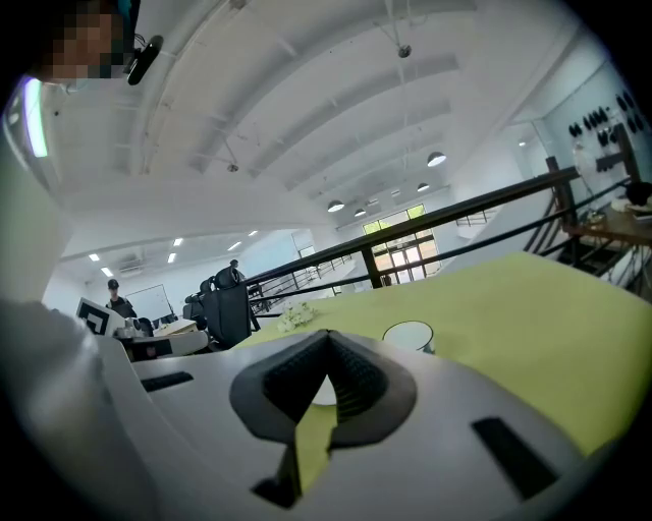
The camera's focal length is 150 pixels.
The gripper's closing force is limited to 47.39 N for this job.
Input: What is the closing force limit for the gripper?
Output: The gripper's closing force is limited to 47.39 N.
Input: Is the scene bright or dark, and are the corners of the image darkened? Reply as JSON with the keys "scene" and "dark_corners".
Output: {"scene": "bright", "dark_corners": true}
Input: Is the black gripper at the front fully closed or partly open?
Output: Partly open
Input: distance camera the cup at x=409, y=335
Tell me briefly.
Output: Roughly 20 cm from the viewpoint.
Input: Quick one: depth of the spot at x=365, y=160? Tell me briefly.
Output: Looks like 412 cm.
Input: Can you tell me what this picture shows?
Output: A wide-angle view past a black gripper shows a yellow-green surface with a white cup and small pale flowers, beside a dark railing in a bright white room with desks and people in the background.
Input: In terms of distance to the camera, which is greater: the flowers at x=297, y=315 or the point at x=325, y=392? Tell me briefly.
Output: It's the flowers.
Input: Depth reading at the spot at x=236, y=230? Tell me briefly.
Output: The camera is 320 cm from the spot at x=236, y=230.
